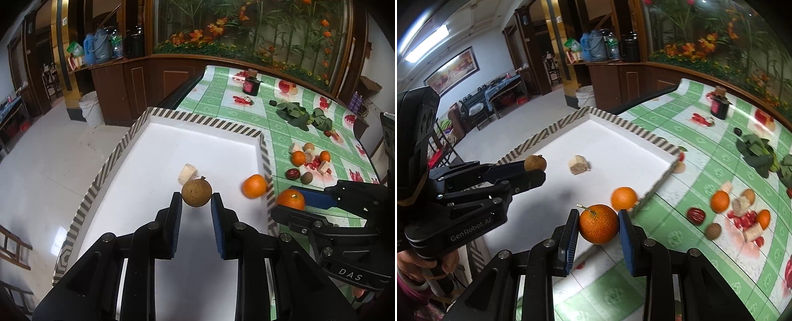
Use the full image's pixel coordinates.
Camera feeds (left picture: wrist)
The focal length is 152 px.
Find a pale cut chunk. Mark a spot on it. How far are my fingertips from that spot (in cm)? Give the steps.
Where the fingertips would meet: pixel (195, 201), depth ≈ 13.1 cm
Pale cut chunk: pixel (187, 173), depth ≈ 19.7 cm
Forward = object depth − fingertip depth = 19.7 − 13.1 = 6.6 cm
Right of the fingertips ≈ -1.0 cm
Down from the fingertips ≈ -2.0 cm
Straight-line distance = √(forward² + right² + down²) = √(6.6² + (-1.0)² + (-2.0)²) = 7.0 cm
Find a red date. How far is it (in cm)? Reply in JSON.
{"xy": [293, 173], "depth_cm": 22.9}
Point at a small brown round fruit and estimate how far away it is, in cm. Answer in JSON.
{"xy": [197, 193], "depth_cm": 11.2}
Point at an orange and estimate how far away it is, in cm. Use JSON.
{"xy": [254, 186], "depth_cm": 19.0}
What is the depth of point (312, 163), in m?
0.270
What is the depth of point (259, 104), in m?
0.426
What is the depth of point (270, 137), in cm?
31.3
